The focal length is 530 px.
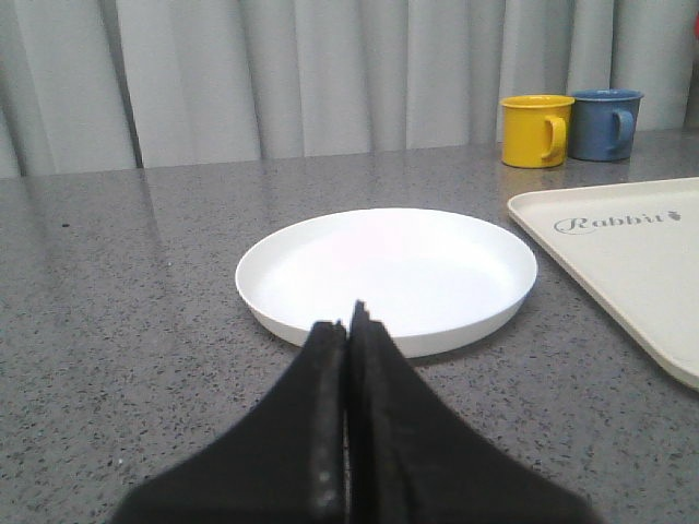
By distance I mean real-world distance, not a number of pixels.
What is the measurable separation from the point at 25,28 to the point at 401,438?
0.72 m

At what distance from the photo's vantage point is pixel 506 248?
35.9 centimetres

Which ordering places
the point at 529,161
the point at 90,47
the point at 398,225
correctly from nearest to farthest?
the point at 398,225 → the point at 529,161 → the point at 90,47

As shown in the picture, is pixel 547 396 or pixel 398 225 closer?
pixel 547 396

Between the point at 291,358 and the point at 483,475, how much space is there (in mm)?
222

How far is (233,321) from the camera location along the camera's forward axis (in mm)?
319

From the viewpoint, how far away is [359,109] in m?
0.70

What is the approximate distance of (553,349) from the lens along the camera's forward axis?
27.4 centimetres

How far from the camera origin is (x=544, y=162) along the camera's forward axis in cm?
58.5

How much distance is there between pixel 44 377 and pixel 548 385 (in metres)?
0.25

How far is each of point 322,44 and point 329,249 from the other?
358mm

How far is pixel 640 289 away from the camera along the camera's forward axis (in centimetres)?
31.9

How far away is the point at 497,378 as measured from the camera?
25.5 centimetres

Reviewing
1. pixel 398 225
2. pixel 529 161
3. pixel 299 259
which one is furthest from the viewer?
pixel 529 161

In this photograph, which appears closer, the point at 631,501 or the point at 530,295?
the point at 631,501

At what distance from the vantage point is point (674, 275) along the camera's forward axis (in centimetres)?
33.1

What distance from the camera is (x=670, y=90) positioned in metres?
0.71

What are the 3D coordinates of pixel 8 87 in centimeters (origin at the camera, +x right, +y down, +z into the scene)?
(-42.1, -18.4, 66.4)

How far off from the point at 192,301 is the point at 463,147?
470 mm

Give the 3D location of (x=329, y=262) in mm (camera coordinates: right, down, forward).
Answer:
(-15, 18, 383)

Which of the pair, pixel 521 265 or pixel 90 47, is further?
pixel 90 47

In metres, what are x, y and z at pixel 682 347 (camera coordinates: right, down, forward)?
(0.163, 0.054, 0.265)

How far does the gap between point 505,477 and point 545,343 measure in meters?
0.23
